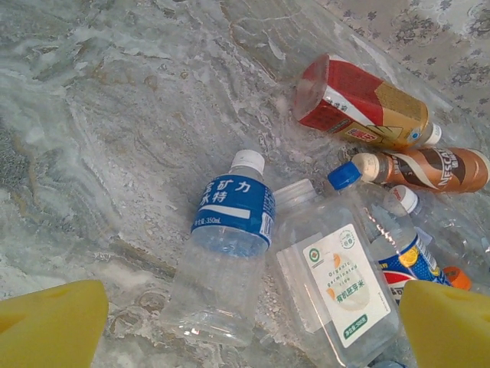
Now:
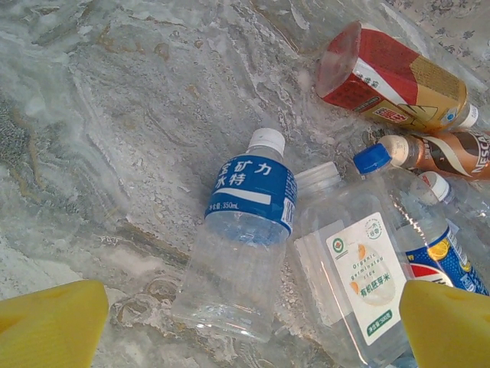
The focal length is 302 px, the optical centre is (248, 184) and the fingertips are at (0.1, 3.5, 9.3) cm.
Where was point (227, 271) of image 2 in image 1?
[211, 280]
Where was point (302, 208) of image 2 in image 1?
[281, 222]
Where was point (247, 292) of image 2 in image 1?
[230, 299]
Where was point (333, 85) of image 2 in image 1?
[308, 109]
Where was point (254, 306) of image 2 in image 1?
[235, 310]
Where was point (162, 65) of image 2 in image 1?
[151, 95]
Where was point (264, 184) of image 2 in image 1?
[244, 200]
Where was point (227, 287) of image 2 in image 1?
[211, 295]
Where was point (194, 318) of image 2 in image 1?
[181, 324]
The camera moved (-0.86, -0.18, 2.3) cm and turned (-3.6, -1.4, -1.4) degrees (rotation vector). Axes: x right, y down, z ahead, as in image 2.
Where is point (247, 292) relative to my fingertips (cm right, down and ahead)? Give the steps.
Same point in image 1: (230, 299)
Lens distortion: small
Corrected for the turn = (230, 299) rotated by (3.6, 1.4, 1.4) degrees = (235, 277)
Shift in y = 277 - 292 = -15 px
Pixels from centre = 277 - 184 = 93 px
Depth = (focal length * move down - pixels from centre * move ahead) / shift = (302 * (-0.18) - 93 * 2.3) / (-15) = (-54.36 - 213.9) / (-15) = -268.26 / (-15) = 17.9 cm
Right of the camera = (x - centre x) * depth / focal length = (247 - 248) * 17.9 / 302 = -0.1 cm
Down from the camera = (y - centre y) * depth / focal length = (292 - 184) * 17.9 / 302 = 6.4 cm
Offset = (right, down, depth) - fingertips = (-0.1, 6.4, 17.9) - (0.1, 3.5, 9.3) = (-0.2, 2.9, 8.6) cm
Between the fingers? no
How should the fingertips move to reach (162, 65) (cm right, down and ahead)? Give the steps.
Same point in image 1: (151, 95)
Lens distortion: small
Corrected for the turn = (151, 95) rotated by (3.6, 1.4, 1.4) degrees = (160, 72)
Shift in y = 72 - 65 = 7 px, too small to triangulate
Depth: about 25.8 cm
Right of the camera = (x - centre x) * depth / focal length = (162 - 248) * 25.8 / 302 = -7.3 cm
Down from the camera = (y - centre y) * depth / focal length = (65 - 184) * 25.8 / 302 = -10.2 cm
Offset = (right, down, depth) - fingertips = (-7.3, -10.2, 25.8) - (0.1, 3.5, 9.3) = (-7.4, -13.7, 16.5) cm
Between the fingers? no
